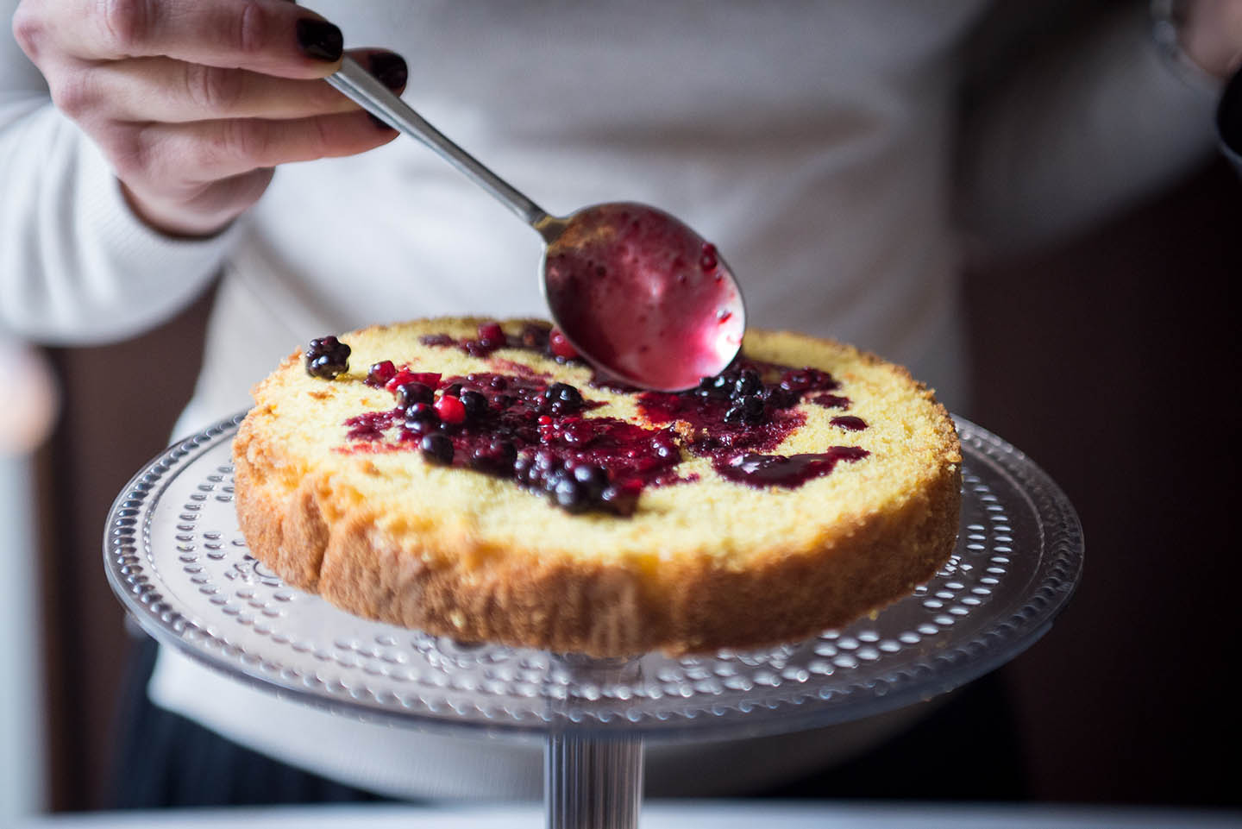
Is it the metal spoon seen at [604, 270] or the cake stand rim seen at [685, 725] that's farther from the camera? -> The metal spoon.
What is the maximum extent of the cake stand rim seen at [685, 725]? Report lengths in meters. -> ~0.256 meters.
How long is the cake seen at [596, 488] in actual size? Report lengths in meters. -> ~0.222 meters.
